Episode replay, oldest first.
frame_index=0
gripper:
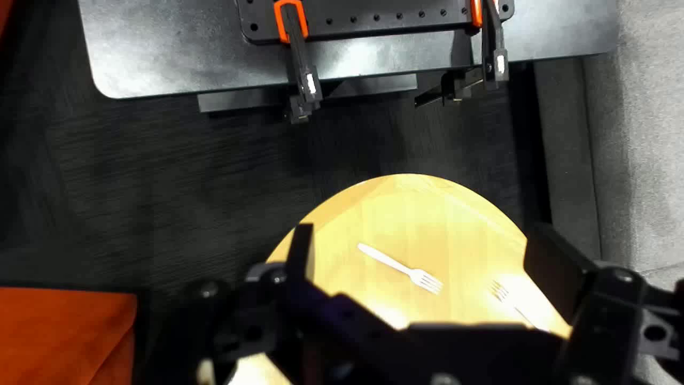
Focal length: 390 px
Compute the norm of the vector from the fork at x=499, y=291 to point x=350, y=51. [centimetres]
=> 49.7
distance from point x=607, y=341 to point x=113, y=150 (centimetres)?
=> 118.4
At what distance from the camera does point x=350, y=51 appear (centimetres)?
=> 50.1
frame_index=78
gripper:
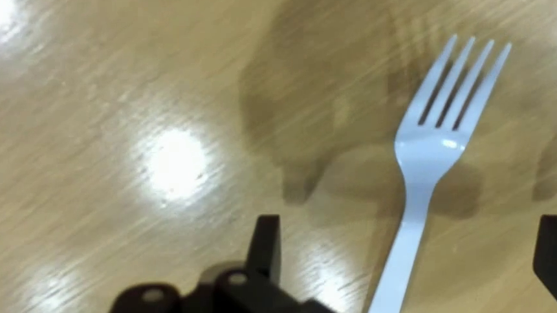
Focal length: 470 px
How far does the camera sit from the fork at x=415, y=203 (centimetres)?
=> 17.3
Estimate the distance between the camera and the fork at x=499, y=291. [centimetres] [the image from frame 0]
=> 71.0
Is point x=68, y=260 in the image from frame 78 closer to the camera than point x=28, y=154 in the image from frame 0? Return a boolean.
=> true
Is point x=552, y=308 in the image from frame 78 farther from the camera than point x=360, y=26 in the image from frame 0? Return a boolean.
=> false
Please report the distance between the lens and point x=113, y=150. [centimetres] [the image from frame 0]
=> 104.7
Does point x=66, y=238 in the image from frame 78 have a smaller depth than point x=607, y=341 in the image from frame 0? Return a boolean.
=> false
